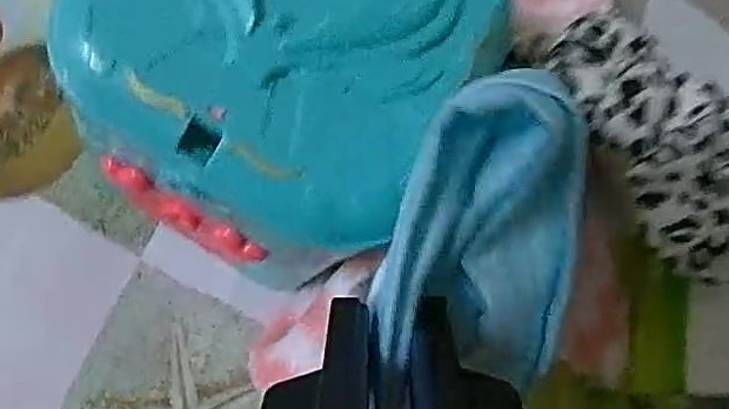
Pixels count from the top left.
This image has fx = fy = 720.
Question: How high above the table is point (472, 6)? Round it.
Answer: 9 cm

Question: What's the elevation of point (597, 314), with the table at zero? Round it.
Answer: 5 cm

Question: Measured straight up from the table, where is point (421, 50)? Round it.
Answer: 9 cm

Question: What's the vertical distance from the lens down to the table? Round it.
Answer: 20 cm

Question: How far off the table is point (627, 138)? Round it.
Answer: 8 cm

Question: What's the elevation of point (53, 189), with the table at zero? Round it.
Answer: 0 cm

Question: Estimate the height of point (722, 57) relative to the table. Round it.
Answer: 0 cm

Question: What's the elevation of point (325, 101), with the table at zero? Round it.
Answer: 9 cm

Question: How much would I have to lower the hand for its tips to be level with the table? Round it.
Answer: 7 cm

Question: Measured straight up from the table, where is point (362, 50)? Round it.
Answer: 9 cm

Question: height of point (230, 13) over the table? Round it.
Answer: 9 cm

